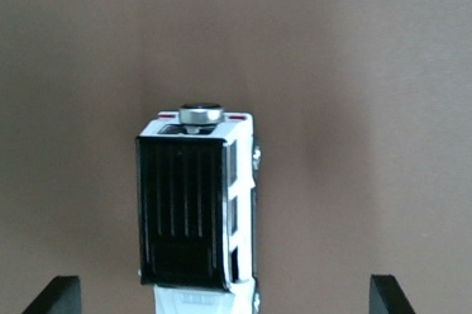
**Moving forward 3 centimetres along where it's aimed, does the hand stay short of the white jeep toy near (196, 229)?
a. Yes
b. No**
a. Yes

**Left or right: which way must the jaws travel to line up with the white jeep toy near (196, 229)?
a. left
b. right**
a. left

